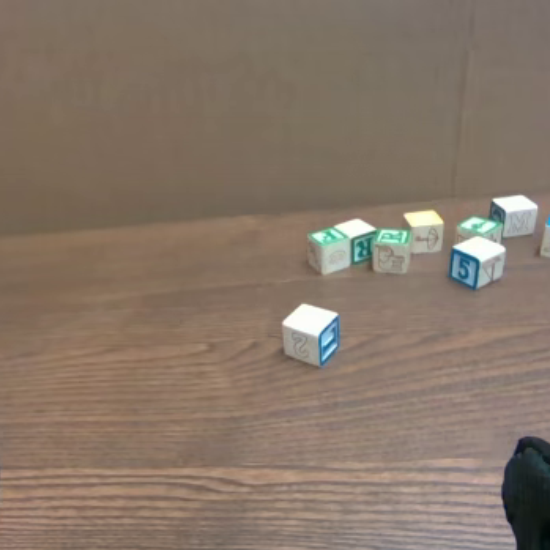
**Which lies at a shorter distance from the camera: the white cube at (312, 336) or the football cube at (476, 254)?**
white cube

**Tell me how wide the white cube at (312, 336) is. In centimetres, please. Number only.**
4.5

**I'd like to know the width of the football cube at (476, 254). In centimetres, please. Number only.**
4.2

